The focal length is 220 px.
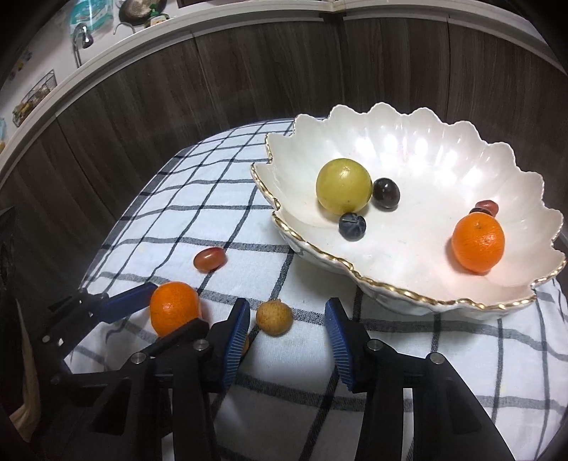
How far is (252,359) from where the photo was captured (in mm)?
125

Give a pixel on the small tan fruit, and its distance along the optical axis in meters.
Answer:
(274, 316), 0.126 meters

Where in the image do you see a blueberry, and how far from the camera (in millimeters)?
(351, 227), 161 millimeters

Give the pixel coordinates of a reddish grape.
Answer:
(487, 206)

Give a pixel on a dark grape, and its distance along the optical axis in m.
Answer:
(386, 193), 0.171 m

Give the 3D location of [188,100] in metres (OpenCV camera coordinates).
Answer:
(-0.247, -0.358, 0.418)

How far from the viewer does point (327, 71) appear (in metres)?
0.53

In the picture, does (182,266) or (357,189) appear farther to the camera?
(182,266)

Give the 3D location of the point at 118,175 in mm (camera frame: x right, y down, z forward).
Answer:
(-444, -183, 428)

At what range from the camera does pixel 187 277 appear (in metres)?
0.18

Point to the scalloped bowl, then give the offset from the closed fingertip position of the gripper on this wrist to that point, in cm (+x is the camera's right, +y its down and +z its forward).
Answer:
[408, 294], offset (4.1, -1.9, -6.3)

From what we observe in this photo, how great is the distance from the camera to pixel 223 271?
7.00 inches

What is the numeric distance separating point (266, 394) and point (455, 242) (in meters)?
0.17

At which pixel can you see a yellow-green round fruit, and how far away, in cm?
[343,185], 15.9 cm

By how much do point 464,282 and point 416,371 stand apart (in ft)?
0.32

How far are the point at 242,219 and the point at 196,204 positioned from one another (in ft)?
0.25

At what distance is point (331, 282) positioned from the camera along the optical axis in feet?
0.51

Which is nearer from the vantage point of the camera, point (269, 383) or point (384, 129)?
point (269, 383)

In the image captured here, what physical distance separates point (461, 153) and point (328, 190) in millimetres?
196

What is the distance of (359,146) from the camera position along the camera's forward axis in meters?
0.24

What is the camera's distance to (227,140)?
1.223 feet

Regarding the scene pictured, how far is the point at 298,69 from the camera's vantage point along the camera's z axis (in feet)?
1.61

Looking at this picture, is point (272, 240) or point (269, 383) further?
point (272, 240)
